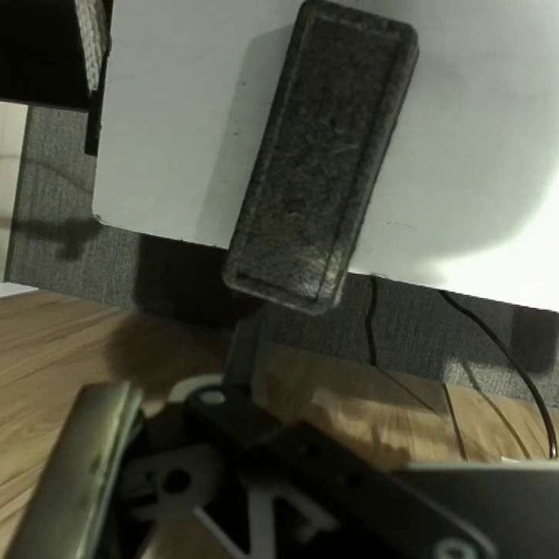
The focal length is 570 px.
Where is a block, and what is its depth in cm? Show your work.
Pixel: (321, 156)
Endpoints: (261, 140), (378, 175)
Apparent size = √((378 - 261)² + (175 - 140)²) = 122 px
Physical size ≈ 5.4 cm
Distance from the camera = focal length × physical size / apparent size = 570 × 5.4 / 122 = 25.2 cm
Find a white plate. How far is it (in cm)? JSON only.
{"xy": [500, 102], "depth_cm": 25.7}
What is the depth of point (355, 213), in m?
0.247
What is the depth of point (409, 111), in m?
0.262
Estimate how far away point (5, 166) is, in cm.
128.5
